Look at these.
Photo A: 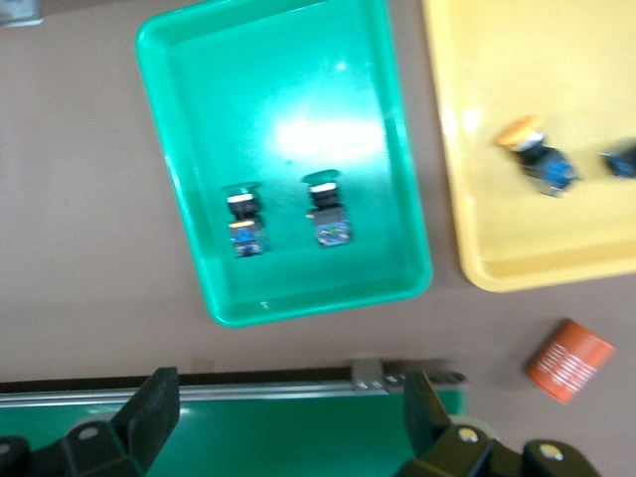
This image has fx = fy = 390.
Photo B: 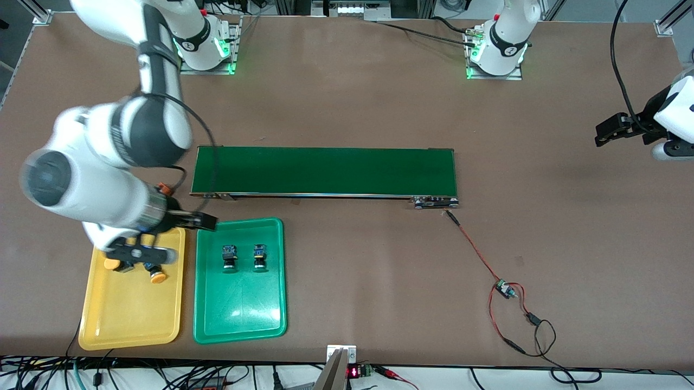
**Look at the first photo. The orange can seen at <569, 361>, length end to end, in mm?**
80 millimetres.

